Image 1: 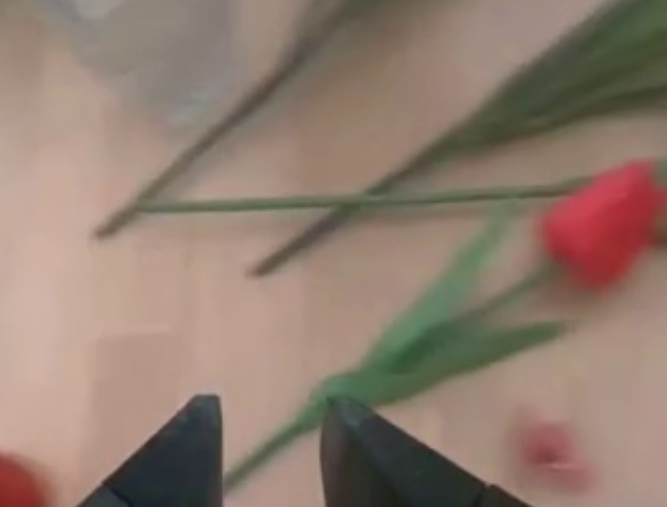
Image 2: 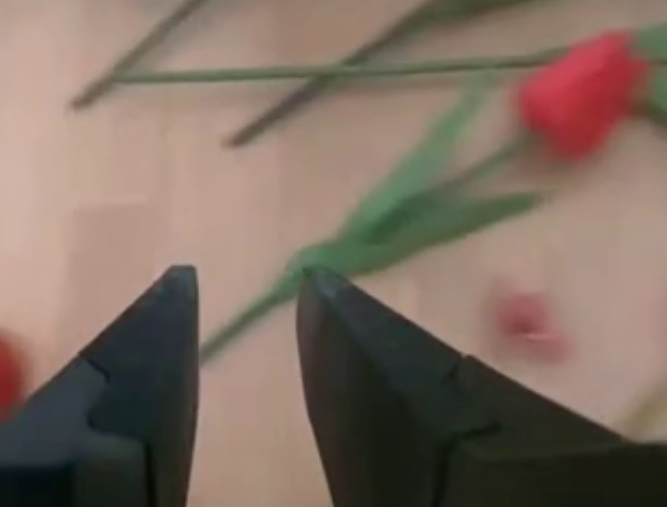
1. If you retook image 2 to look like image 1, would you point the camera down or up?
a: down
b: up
b: up
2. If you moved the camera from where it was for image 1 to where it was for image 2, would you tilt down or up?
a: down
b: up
a: down
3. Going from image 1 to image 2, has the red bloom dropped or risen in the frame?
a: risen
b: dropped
a: risen
